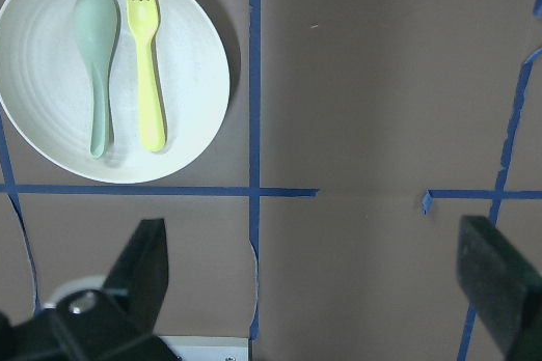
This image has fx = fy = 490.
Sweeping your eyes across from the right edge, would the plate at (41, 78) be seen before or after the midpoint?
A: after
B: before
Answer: A: after
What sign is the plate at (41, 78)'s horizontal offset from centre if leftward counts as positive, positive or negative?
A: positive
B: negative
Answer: A: positive
